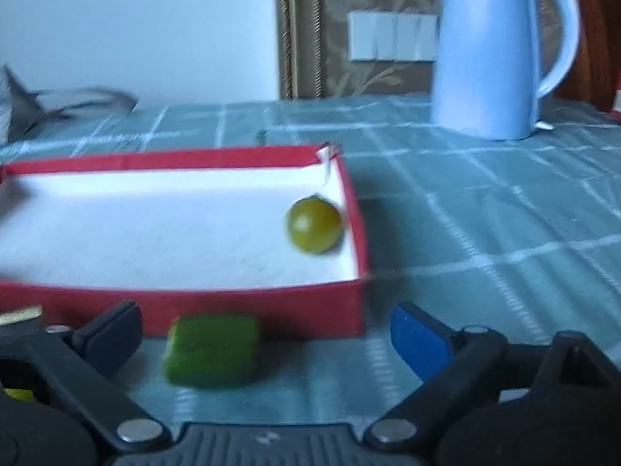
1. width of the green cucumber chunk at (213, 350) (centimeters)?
Something like 3.8 cm.
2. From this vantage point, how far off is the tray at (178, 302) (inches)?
It's roughly 7.6 in from the lens.
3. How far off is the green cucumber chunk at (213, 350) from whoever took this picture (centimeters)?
About 16.6 cm from the camera.
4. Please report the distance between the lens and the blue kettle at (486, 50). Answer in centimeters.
46.5 cm or so.
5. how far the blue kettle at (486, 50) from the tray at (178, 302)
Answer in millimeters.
approx 475 mm
